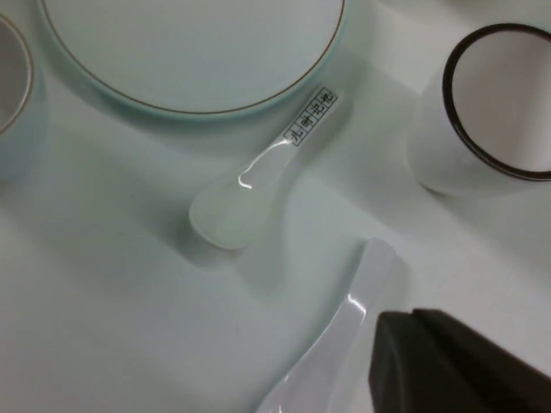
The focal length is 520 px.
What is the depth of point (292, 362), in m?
0.280
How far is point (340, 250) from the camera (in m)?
0.299
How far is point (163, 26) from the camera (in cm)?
31.3
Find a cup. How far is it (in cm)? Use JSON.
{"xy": [495, 142], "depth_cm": 29.9}
